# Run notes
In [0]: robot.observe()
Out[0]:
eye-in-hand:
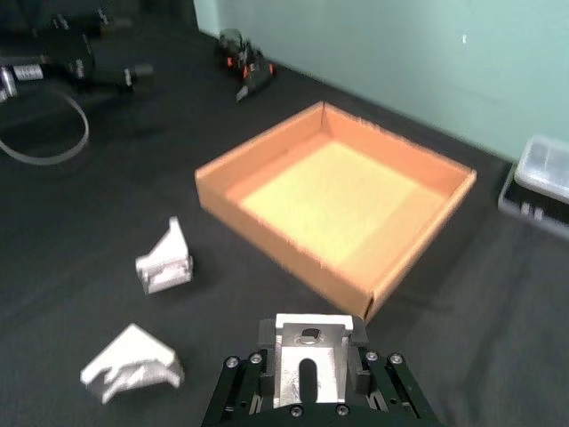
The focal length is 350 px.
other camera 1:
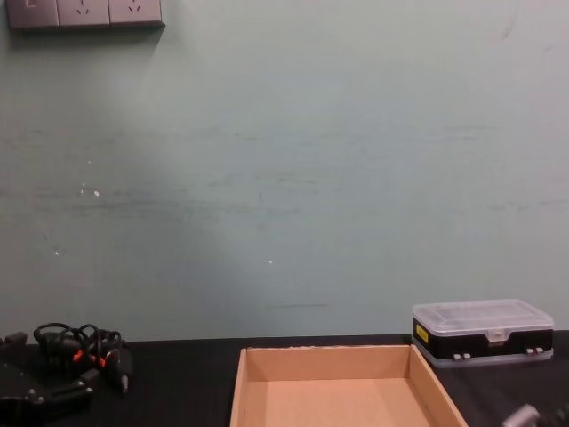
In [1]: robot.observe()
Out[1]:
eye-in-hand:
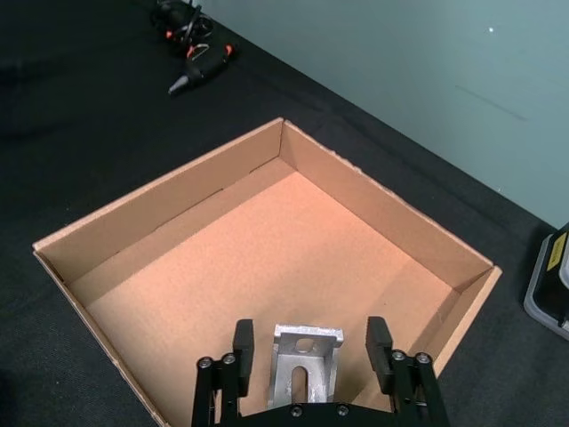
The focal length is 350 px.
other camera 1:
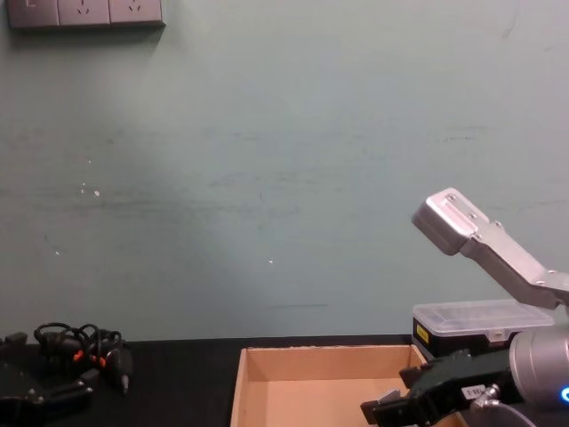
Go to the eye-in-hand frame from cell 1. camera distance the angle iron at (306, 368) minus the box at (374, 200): -0.08 m.
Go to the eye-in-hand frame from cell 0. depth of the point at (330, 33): 0.84 m.
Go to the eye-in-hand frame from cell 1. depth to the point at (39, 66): 0.37 m.
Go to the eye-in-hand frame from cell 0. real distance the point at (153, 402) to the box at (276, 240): 0.15 m.
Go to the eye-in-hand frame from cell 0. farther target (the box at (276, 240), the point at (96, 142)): The point at (96, 142).
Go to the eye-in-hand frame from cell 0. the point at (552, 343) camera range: 0.27 m.
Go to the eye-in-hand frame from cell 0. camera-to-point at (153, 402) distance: 0.23 m.
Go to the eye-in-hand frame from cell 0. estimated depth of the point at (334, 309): 0.28 m.
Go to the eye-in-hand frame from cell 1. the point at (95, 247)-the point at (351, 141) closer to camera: The point at (95, 247).
